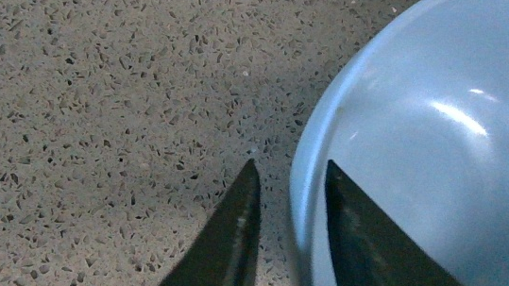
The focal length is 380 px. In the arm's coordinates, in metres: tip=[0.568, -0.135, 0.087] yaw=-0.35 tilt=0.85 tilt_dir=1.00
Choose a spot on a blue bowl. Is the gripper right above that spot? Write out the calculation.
Blue bowl: at (437, 116)
Going straight down, the gripper lands at: (284, 172)
Offset right in the image ~ 0.071 m
Offset up in the image ~ 0.026 m
Image right, in the arm's axes = (cos(yaw), sin(yaw)) = (cos(-0.35), sin(-0.35)) = (0.939, -0.343)
Image up, in the arm's axes = (-sin(yaw), cos(yaw)) = (0.343, 0.939)
Move = offset right * image right + offset up * image up = 0.071 * (0.939, -0.343) + 0.026 * (0.343, 0.939) = (0.076, 0.000) m
New position = tip + move = (0.568, -0.135) + (0.076, 0.000) = (0.644, -0.135) m
Distance to move = sqrt(0.076**2 + 0.000**2) = 0.076 m
Lined up (within 0.02 m)? 0.076 >= 0.02, so no
